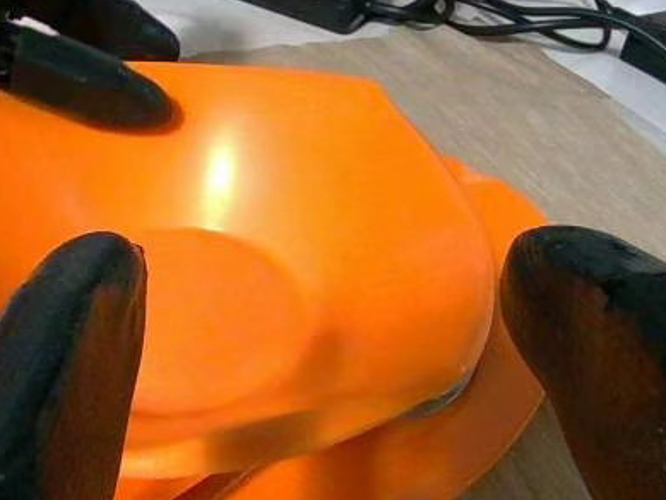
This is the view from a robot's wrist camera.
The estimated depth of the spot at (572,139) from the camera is 39.2cm.
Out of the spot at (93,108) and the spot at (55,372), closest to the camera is the spot at (55,372).
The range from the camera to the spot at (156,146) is 28.3cm.
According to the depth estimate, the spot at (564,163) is 37.3cm from the camera.
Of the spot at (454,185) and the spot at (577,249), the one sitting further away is the spot at (454,185).
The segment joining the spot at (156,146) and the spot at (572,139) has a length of 23.7cm.
